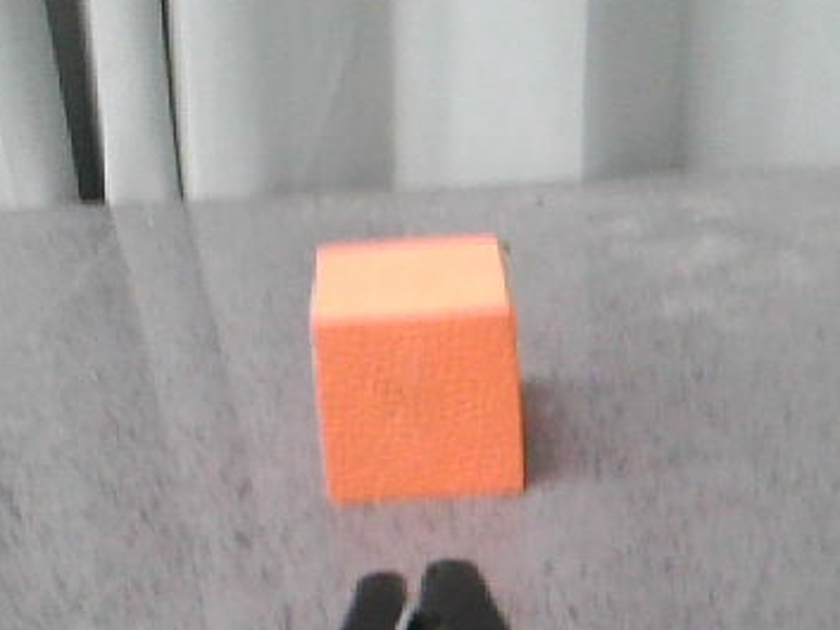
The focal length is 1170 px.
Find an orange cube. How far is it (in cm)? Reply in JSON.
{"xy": [412, 317], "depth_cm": 32.9}
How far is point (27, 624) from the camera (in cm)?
30.8
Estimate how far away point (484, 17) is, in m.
0.63
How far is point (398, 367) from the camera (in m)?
0.34
